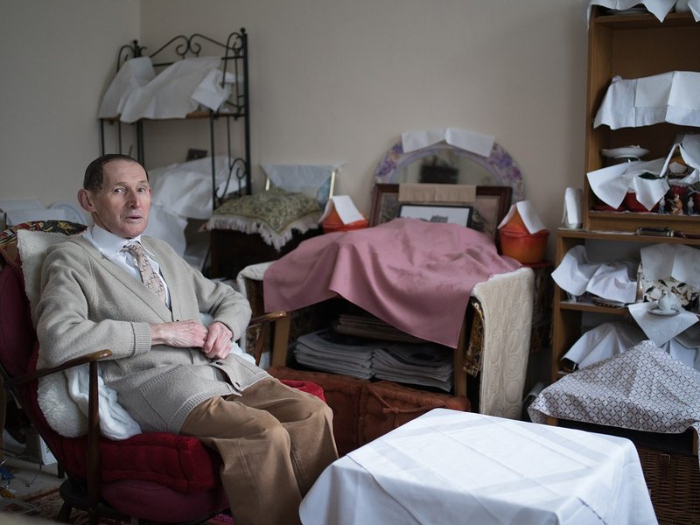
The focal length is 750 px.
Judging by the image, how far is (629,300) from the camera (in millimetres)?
3133

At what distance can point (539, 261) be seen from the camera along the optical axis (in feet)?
11.6

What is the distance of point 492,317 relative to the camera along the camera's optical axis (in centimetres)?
303

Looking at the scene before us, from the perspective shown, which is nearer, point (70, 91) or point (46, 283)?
point (46, 283)

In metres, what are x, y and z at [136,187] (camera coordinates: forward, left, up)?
(2.48, 0.70, 0.25)

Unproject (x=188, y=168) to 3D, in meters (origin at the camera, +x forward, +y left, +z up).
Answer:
(4.58, 0.98, 0.57)

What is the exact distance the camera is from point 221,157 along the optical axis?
4.57 m

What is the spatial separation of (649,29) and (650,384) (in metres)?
1.58

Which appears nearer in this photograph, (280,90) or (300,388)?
(300,388)

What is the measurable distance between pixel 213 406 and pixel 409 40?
2.41m

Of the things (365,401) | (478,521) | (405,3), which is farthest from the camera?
(405,3)

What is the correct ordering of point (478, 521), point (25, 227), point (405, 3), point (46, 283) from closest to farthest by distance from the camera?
point (478, 521), point (46, 283), point (25, 227), point (405, 3)

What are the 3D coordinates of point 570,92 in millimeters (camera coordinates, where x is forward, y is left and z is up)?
(3555, -1036, 802)

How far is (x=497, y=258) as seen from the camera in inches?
133

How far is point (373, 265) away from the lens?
3.24 meters

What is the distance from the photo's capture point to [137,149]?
5.04 m

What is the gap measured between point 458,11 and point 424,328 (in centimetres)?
169

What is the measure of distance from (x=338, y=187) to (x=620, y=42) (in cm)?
164

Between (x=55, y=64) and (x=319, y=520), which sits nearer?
(x=319, y=520)

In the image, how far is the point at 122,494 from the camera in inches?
86.5

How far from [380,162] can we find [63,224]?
70.2 inches

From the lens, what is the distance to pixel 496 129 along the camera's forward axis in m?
3.75

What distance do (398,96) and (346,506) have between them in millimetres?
2620
